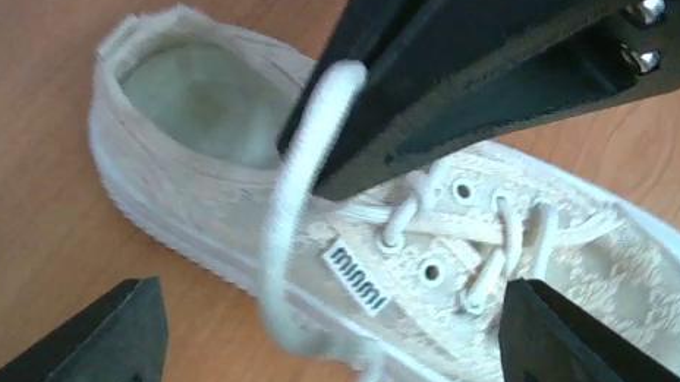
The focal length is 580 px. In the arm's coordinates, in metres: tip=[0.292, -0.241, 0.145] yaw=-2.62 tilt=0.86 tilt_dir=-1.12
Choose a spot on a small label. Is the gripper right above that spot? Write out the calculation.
Small label: pixel (358, 277)
Spot straight below the gripper: (309, 339)
Offset right in the picture ≈ 0.014 m
Offset up in the picture ≈ 0.018 m
Picture right, in the arm's axes = (cos(yaw), sin(yaw)) = (cos(-2.62), sin(-2.62)) = (-0.867, -0.498)
Picture up, in the arm's axes = (-sin(yaw), cos(yaw)) = (0.498, -0.867)
Move = offset right × picture right + offset up × picture up = 0.014 × (-0.867, -0.498) + 0.018 × (0.498, -0.867) = (-0.003, -0.023) m
New position = tip + move = (0.292, -0.241) + (-0.003, -0.023) = (0.289, -0.264) m
Distance to move = √((-0.003)² + (-0.023)²) = 0.023 m
Lined up (within 0.02 m)? 0.023 ≥ 0.02, so no
